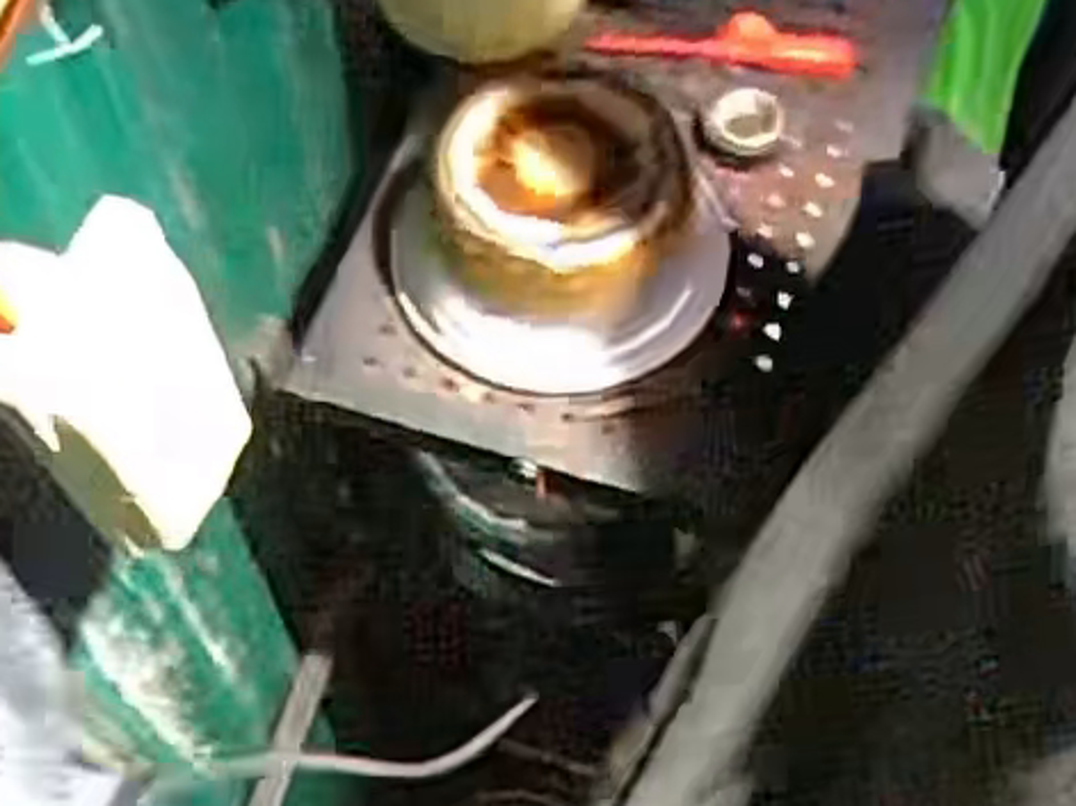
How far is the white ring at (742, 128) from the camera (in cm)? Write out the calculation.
Edges: (700, 123), (785, 123)
True size: about 5.5 cm
Apparent size = 785 - 700 = 85 px
Focal length: about 1310 px
Distance = focal length * true size / apparent size = 1310 * 5.5 / 85 = 84.8 cm
